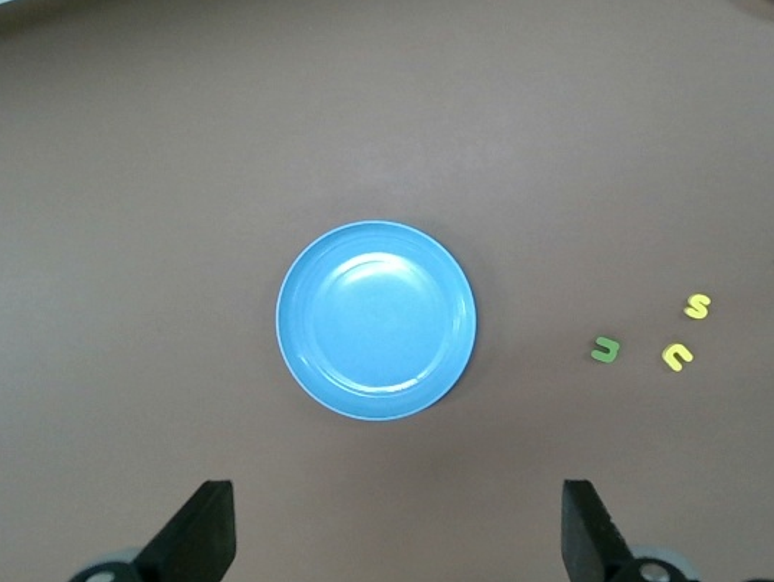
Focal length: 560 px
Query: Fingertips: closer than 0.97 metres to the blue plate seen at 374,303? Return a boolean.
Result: true
